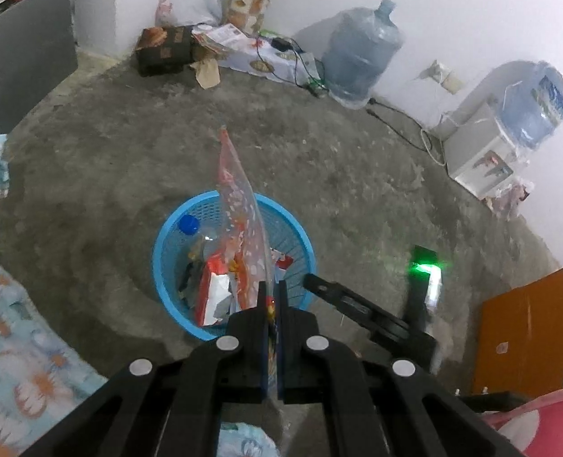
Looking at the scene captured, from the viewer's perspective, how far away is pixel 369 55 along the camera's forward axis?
858 mm

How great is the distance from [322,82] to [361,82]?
0.16m

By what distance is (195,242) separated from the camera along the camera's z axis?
446 millimetres

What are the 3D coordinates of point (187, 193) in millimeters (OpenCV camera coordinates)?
(-236, -89, 666)

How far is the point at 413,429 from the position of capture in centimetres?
4.7

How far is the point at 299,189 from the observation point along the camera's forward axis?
0.78m

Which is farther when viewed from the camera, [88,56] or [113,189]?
[88,56]

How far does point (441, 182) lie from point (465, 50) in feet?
2.04

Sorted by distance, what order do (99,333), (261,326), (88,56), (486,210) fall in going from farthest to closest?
(486,210)
(88,56)
(99,333)
(261,326)

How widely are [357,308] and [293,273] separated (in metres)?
0.23

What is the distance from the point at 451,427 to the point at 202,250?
424 mm

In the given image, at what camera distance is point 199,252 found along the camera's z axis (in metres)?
0.44

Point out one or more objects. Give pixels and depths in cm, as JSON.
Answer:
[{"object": "blue-capped bottle", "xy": [188, 224], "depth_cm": 41.7}]

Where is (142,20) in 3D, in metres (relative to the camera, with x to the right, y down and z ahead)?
(-0.536, -0.809, 0.744)

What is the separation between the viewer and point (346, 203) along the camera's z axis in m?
0.82

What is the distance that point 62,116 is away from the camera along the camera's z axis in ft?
2.04

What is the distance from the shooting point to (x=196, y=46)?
79.1 cm
